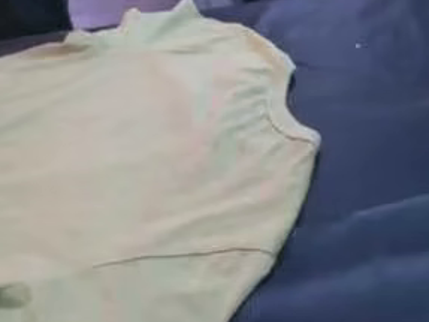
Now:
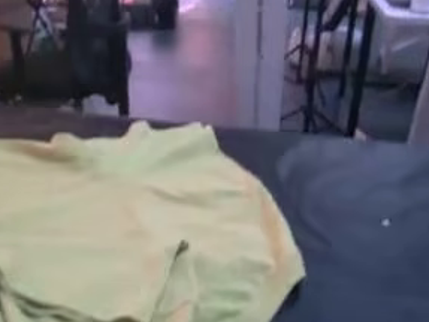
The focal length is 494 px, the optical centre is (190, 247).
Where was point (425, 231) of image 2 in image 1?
[390, 44]
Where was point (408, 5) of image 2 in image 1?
out of view
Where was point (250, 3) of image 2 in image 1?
out of view
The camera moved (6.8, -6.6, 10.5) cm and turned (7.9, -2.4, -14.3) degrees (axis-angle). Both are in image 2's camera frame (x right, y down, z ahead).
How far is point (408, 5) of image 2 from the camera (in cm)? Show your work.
In image 1: out of view, so can't triangulate
Depth by eye: about 121.9 cm
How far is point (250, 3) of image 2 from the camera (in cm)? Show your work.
In image 1: out of view, so can't triangulate
Depth by eye: about 106.8 cm
